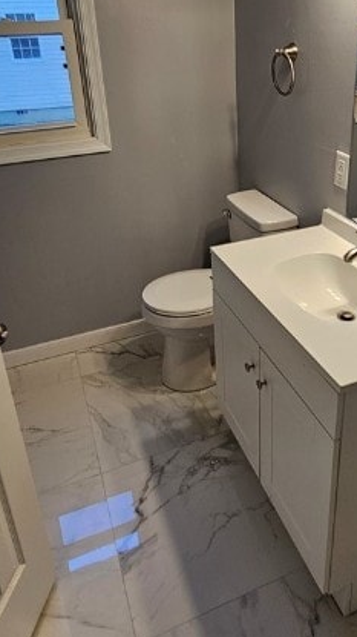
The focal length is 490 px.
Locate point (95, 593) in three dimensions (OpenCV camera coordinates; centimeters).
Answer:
(-23, 76, 159)

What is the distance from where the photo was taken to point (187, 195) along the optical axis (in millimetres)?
2377

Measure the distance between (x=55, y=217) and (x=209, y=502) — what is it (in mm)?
1344

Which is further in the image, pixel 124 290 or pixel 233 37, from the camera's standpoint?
pixel 124 290

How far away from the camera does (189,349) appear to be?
2.18m

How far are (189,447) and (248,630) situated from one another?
0.65 meters

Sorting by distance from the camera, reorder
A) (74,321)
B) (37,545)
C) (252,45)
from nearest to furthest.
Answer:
(37,545), (252,45), (74,321)

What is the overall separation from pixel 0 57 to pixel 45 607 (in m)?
1.93

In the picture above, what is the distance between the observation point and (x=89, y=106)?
208cm

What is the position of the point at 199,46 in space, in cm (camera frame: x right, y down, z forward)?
(9, -123, 203)

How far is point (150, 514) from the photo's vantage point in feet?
5.81

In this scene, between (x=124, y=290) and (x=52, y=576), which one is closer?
(x=52, y=576)

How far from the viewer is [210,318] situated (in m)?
2.01

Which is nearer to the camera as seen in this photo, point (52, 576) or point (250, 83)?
point (52, 576)

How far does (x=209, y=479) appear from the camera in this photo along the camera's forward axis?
1.85 m

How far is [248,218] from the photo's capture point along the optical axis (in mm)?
1987

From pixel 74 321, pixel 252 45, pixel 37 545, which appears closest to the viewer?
pixel 37 545

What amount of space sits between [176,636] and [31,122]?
1907 mm

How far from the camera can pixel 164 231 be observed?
8.02 ft

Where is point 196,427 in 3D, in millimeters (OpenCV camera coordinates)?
(81, 417, 2079)

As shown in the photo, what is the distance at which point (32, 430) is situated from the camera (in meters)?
2.17

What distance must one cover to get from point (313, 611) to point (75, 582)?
68 cm

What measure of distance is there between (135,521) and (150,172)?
4.71 ft
